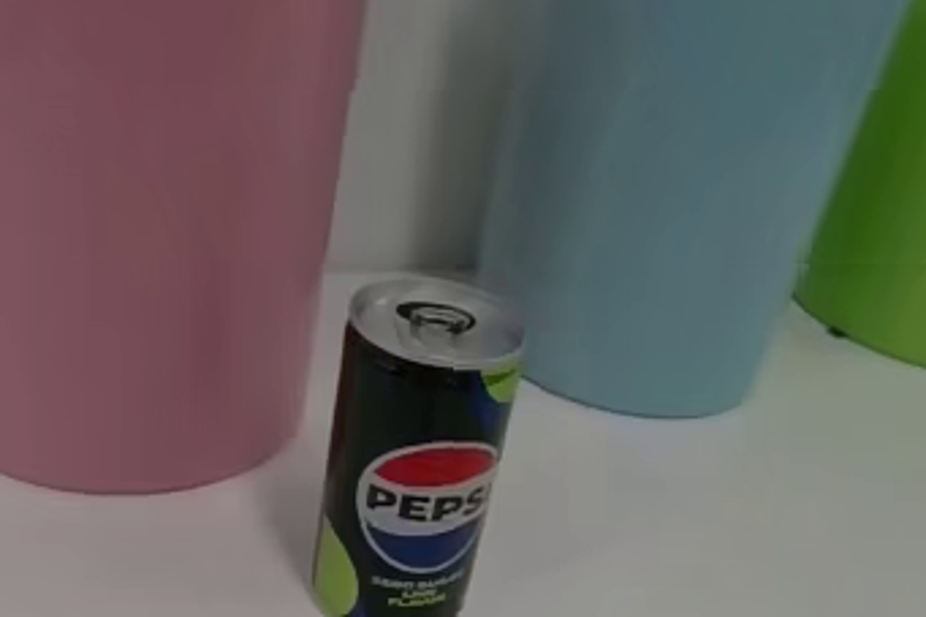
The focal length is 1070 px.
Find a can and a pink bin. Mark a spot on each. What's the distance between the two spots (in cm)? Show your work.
Can: at (422, 417), depth ≈ 29.6 cm
Pink bin: at (126, 66), depth ≈ 30.4 cm
Difference in the image plane ≈ 13.1 cm
Depth difference = 30.4 − 29.6 = 0.8 cm
Total distance = √(difference in the image plane² + depth difference²) = √(13.1² + 0.8²) = 13.1 cm
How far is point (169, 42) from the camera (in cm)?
30.3
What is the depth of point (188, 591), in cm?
34.9
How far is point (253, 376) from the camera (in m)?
0.386
